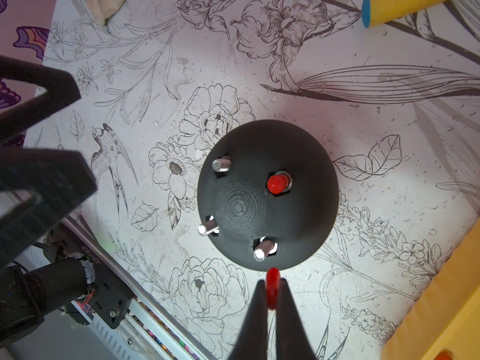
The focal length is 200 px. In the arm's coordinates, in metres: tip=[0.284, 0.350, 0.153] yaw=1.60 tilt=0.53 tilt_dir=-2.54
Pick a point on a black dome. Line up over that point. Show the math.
Black dome: pixel (299, 218)
Where the gripper would land: (271, 292)
Error right in the image ≈ 0.007 m
Error up in the image ≈ 0.026 m
Image right, in the arm's axes = (cos(yaw), sin(yaw)) = (cos(1.60), sin(1.60)) = (-0.029, 1.000)
Image up, in the arm's axes = (-sin(yaw), cos(yaw)) = (-1.000, -0.029)
Move = error right * image right + error up * image up = 0.007 * (-0.029, 1.000) + 0.026 * (-1.000, -0.029) = (-0.026, 0.006) m
Target = tip + move = (0.284, 0.350) + (-0.026, 0.006) = (0.258, 0.356) m
Length of the move = sqrt((-0.026)^2 + 0.006^2) = 0.027 m
Lined up already (within 0.02 m)? 0.027 >= 0.02, so no
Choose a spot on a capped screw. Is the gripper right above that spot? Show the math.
Capped screw: pixel (278, 184)
Where the gripper would land: (271, 292)
Error right in the image ≈ -0.003 m
Error up in the image ≈ 0.046 m
Image right, in the arm's axes = (cos(yaw), sin(yaw)) = (cos(1.60), sin(1.60)) = (-0.029, 1.000)
Image up, in the arm's axes = (-sin(yaw), cos(yaw)) = (-1.000, -0.029)
Move = error right * image right + error up * image up = -0.003 * (-0.029, 1.000) + 0.046 * (-1.000, -0.029) = (-0.046, -0.004) m
Target = tip + move = (0.284, 0.350) + (-0.046, -0.004) = (0.238, 0.346) m
Length of the move = sqrt((-0.046)^2 + (-0.004)^2) = 0.046 m
Lined up (within 0.02 m)? 0.046 >= 0.02, so no
